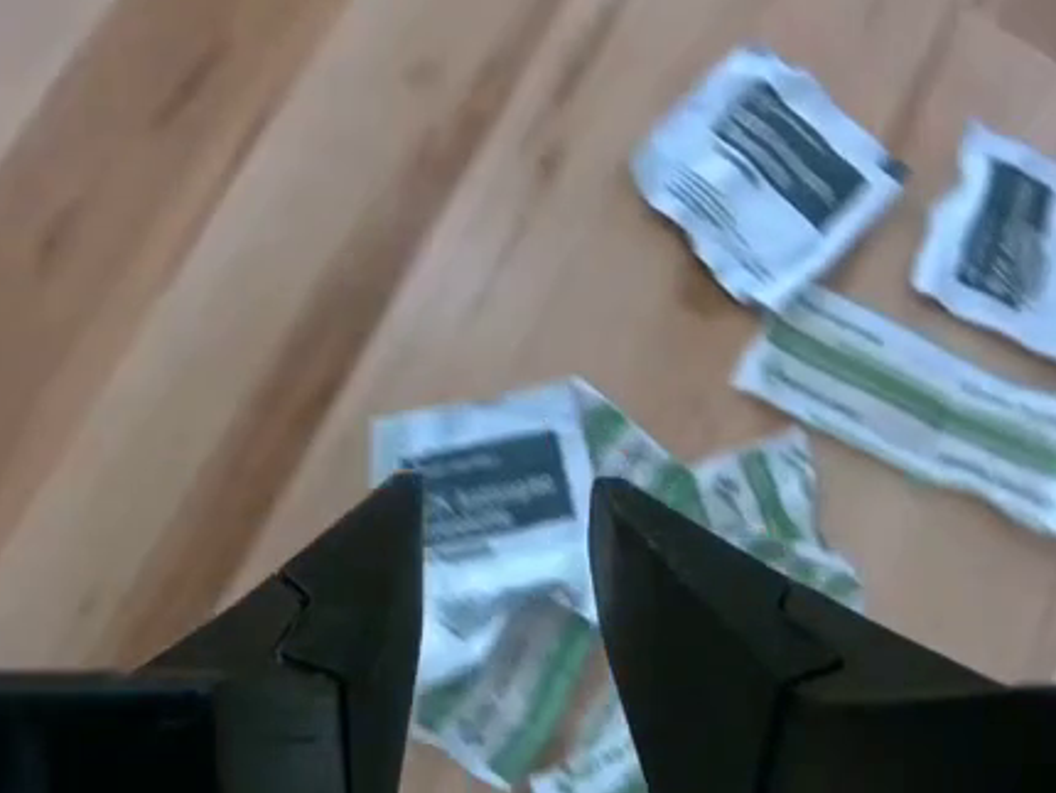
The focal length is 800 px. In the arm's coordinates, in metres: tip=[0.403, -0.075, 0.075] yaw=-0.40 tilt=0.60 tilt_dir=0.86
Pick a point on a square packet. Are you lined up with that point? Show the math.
Square packet: pixel (482, 484)
Spot straight below the gripper: (426, 538)
Offset right in the picture ≈ 0.012 m
Offset up in the picture ≈ 0.012 m
Picture right, in the arm's axes = (cos(yaw), sin(yaw)) = (cos(-0.40), sin(-0.40)) = (0.921, -0.389)
Picture up, in the arm's axes = (-sin(yaw), cos(yaw)) = (0.389, 0.921)
Move = offset right × picture right + offset up × picture up = 0.012 × (0.921, -0.389) + 0.012 × (0.389, 0.921) = (0.016, 0.006) m
Target = tip + move = (0.403, -0.075) + (0.016, 0.006) = (0.419, -0.069) m
Length of the move = √(0.016² + 0.006²) = 0.017 m
Lined up (within 0.02 m)? 0.017 < 0.02, so yes
